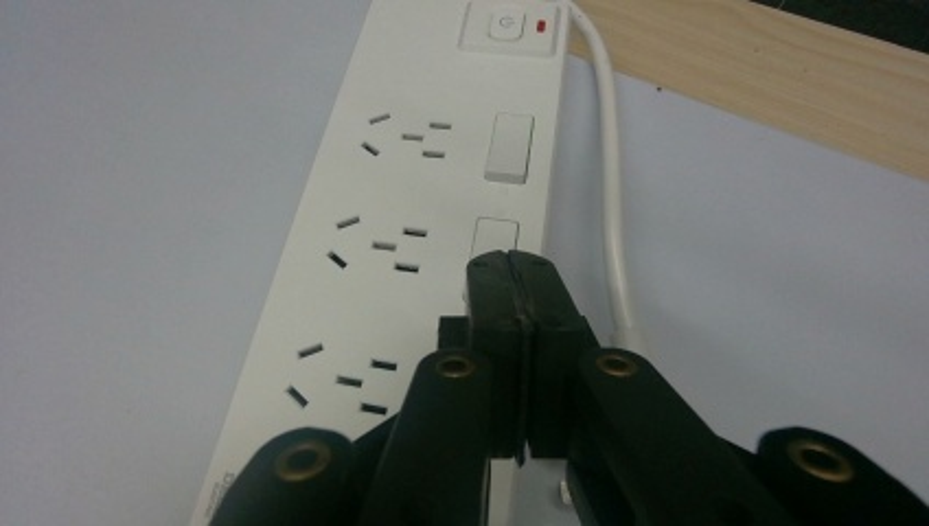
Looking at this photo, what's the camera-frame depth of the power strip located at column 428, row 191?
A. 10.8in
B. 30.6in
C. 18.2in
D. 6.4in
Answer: D
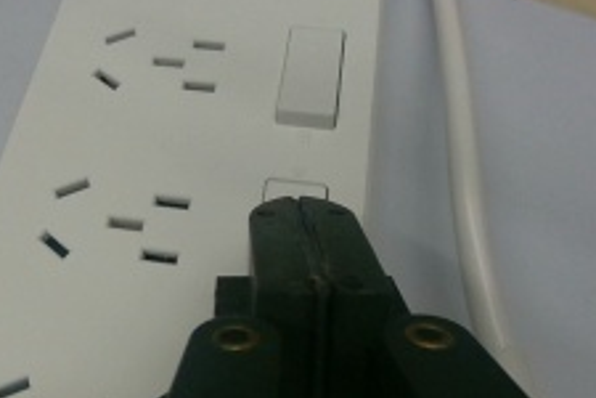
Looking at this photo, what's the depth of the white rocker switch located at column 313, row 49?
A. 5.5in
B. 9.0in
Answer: A
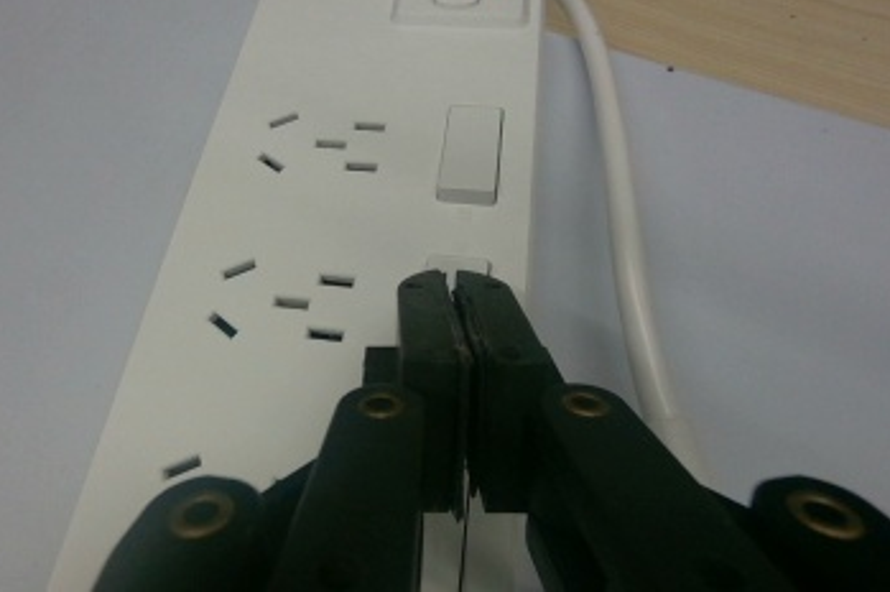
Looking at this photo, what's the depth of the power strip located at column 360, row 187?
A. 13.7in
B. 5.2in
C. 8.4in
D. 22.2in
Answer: B
